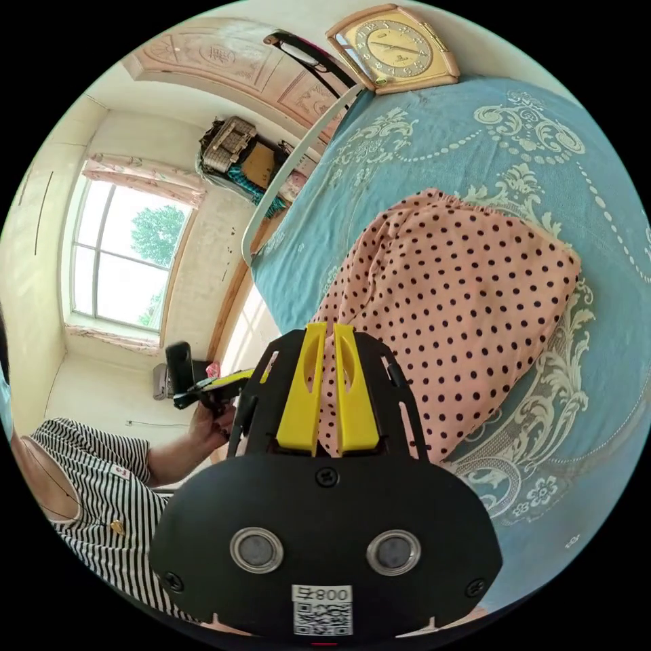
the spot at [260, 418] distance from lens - 2.6 in
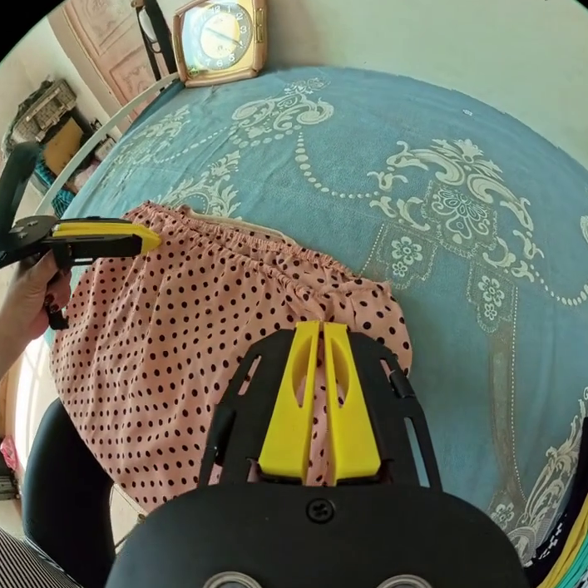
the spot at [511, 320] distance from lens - 7.2 in
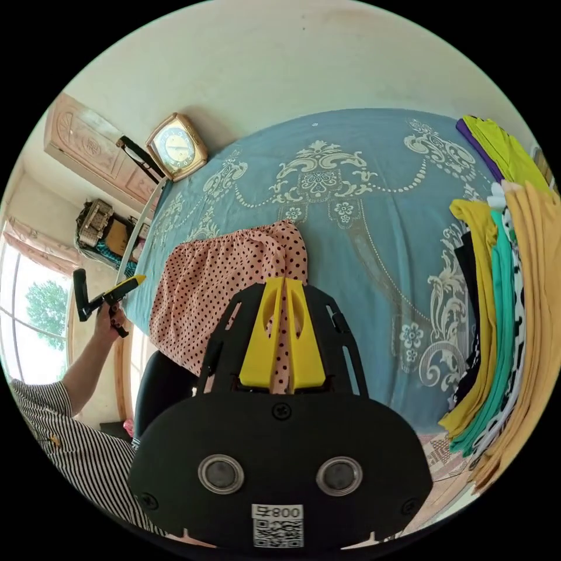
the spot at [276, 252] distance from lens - 11.1 in
